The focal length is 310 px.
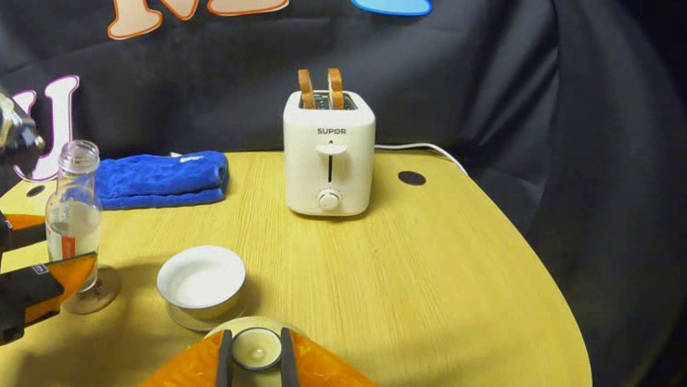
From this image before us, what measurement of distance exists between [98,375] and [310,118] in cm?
41.3

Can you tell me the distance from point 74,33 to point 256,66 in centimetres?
47.0

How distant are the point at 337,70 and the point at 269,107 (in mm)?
225

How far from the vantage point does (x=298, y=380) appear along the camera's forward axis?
9.0cm

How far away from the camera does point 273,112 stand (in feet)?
2.001

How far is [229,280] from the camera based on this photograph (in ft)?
0.799

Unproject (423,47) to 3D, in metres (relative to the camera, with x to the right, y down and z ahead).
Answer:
(0.185, -0.330, 0.527)

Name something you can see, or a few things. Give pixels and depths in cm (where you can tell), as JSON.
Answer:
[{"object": "counter", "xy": [424, 283], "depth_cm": 32.6}, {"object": "clear coaster", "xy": [91, 299]}, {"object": "teacup lid", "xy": [256, 348], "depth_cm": 11.8}, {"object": "toaster", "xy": [328, 154], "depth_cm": 37.5}, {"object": "blue towel", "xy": [162, 178], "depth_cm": 47.5}]

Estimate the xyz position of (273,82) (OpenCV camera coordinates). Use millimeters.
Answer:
(-134, -267, 571)

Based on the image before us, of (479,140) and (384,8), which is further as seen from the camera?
(479,140)

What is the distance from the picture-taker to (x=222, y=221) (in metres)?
0.413

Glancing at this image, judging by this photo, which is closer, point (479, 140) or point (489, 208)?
point (489, 208)

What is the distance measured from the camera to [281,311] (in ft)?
0.905

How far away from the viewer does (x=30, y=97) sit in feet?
1.387

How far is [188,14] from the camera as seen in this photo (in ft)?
1.443

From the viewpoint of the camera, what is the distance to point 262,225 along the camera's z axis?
41.0cm

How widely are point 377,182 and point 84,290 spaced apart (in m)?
0.497

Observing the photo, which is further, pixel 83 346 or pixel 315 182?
pixel 315 182
